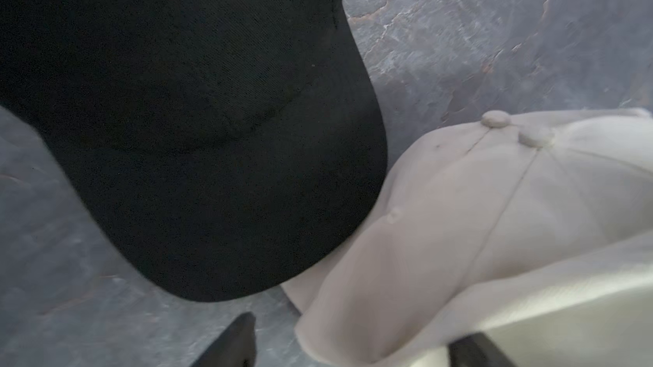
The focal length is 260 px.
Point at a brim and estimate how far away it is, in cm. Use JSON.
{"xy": [222, 220], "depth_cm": 14.2}
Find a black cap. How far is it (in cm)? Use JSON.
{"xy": [180, 69], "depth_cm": 10.6}
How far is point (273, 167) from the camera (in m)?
0.149
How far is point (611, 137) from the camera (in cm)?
11.4
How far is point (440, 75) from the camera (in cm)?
22.3
